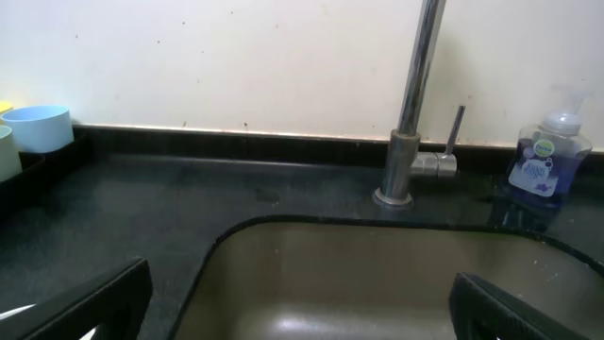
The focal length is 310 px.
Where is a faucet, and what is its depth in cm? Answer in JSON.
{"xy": [408, 161], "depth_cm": 37.3}
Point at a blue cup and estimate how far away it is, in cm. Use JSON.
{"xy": [39, 123], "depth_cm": 40.8}
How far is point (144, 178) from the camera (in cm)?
43.3
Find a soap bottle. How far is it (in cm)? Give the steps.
Position in the image: (552, 150)
Edges: (523, 202), (580, 93)
Span in pixels = sqrt((580 - 523)**2 + (202 - 93)**2) = 123 px
True span ~ 14.7 cm
Distance from the camera = focal length * true span / span in pixels = 310 * 14.7 / 123 = 37.0 cm
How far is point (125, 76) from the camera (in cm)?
45.5
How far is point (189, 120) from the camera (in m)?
0.482
